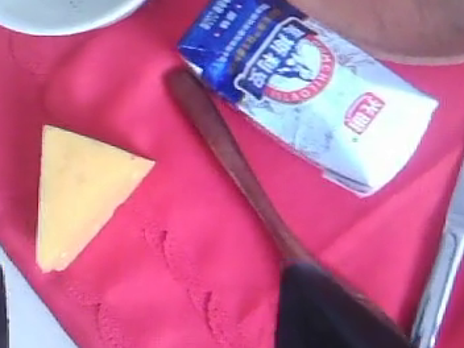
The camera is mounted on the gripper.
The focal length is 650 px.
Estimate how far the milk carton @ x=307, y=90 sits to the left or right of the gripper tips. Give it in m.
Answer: Right by 0.069 meters
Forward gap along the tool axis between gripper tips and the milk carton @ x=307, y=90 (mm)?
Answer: 155 millimeters
